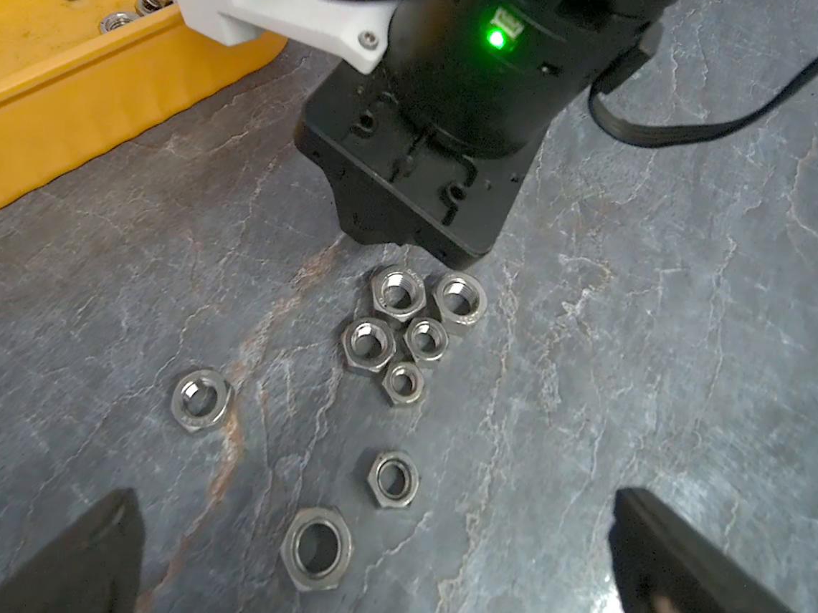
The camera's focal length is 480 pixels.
Along the tool axis, the nut @ (x=318, y=548) sits beyond the tool tip by 5 cm.
Measured against the claw, the nut @ (x=318, y=548) lies left.
To line the gripper up with the nut @ (x=318, y=548) in its own frame, it must move 9 cm down.
